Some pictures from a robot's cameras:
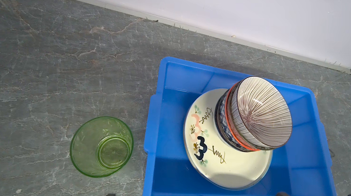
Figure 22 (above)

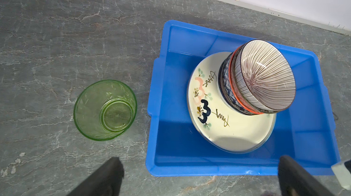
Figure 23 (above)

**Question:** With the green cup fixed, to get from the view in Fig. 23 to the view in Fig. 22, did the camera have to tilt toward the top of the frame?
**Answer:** yes

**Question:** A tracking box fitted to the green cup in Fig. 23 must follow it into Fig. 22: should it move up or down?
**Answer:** down

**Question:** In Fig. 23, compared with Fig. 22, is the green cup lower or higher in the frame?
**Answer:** higher

